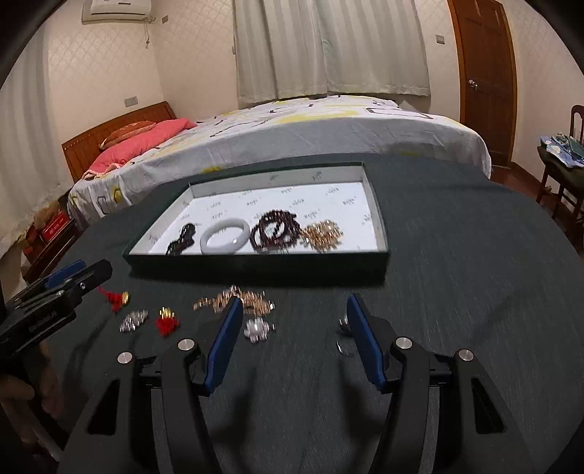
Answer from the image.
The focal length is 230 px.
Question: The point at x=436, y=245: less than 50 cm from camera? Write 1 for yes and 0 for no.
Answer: 1

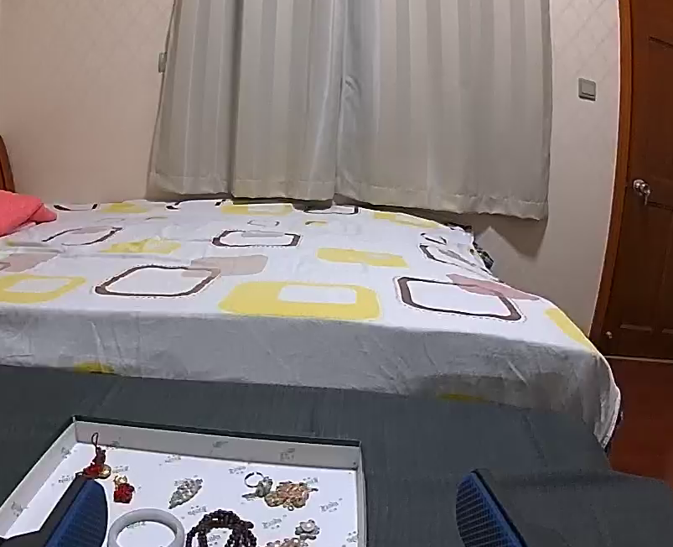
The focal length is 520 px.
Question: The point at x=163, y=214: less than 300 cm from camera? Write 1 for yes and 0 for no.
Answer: 1

